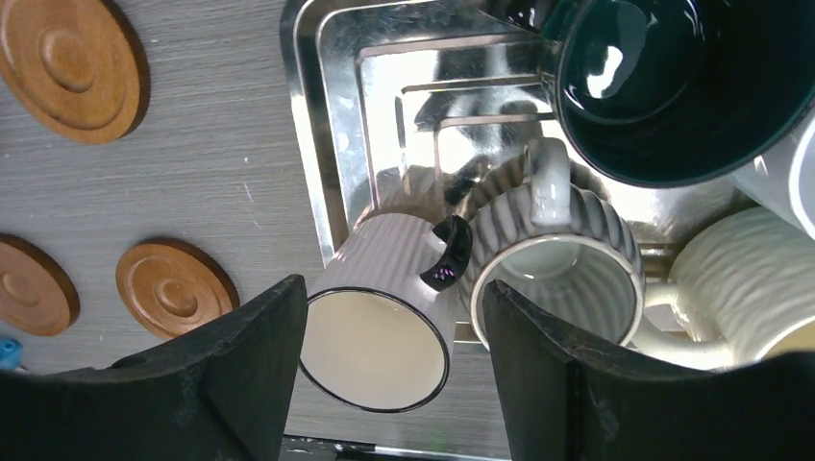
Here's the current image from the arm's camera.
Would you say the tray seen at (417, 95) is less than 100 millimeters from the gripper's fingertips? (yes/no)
no
